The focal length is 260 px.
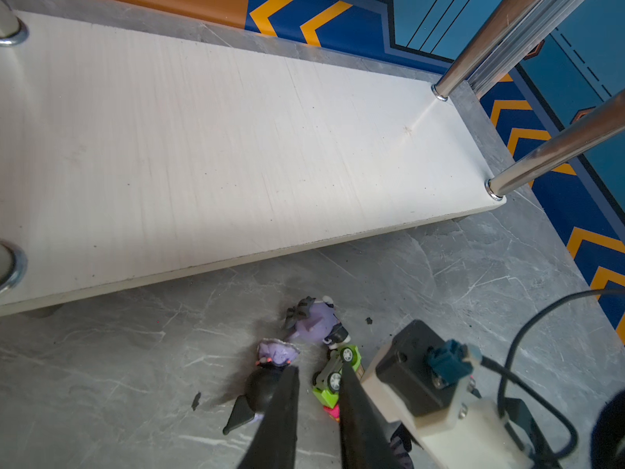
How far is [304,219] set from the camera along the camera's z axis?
0.701 ft

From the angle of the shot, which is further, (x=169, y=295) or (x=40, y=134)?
(x=169, y=295)

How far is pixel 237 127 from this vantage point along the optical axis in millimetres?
223

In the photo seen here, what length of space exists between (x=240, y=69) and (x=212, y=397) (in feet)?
0.872

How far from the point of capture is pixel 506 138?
0.630 m

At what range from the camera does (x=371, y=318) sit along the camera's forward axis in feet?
0.907

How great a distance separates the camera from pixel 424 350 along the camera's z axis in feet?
0.479

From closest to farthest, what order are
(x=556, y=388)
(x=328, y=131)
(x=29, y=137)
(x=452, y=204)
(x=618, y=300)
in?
(x=29, y=137) → (x=328, y=131) → (x=452, y=204) → (x=556, y=388) → (x=618, y=300)

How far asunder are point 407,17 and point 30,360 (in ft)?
2.094

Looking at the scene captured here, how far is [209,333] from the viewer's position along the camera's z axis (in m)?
0.217

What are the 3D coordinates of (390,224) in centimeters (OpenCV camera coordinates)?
(7.4, -0.9, 24.8)

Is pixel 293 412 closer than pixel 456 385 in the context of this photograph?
Yes

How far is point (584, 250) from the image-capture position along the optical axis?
533 millimetres

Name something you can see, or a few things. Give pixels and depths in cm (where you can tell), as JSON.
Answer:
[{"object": "purple figurine", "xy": [316, 321], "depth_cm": 21.6}, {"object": "black-headed figurine", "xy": [266, 381], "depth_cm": 19.2}, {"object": "green car", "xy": [336, 374]}]

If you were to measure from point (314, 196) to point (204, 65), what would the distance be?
0.147 metres

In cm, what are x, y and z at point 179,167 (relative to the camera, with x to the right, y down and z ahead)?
(-9.5, -4.5, 19.0)

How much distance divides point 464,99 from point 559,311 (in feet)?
1.404

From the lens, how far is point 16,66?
17.4 cm
